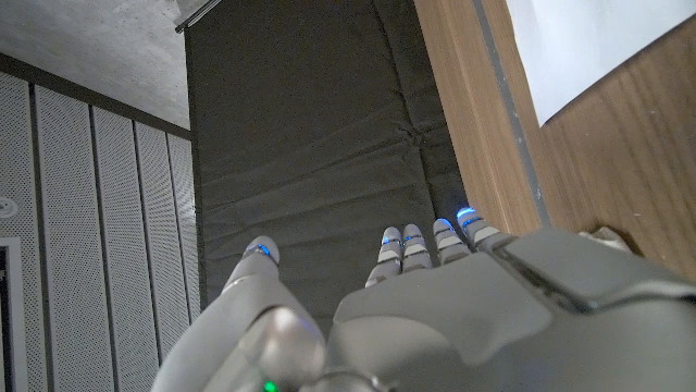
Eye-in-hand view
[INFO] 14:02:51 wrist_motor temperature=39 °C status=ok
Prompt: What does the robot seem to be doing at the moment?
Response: It isn't clear what the task is, as the hand is open and doesn't seem to be holding anything.

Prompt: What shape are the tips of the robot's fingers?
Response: The fingertips are rounded.

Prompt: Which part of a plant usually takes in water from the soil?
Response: The roots

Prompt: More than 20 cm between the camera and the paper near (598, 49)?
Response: no

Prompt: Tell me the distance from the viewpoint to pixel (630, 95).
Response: 12.2 cm

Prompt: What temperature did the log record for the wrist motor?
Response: The log recorded 39 °C for the wrist motor.

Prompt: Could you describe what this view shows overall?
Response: A grey robotic hand with small blue lights on its fingertips reaches in from the bottom of the view. Behind it are a creased dark cloth or screen, perforated pale wall panels and a wood-grain surface. A white sheet lies on the wood in the upper right.

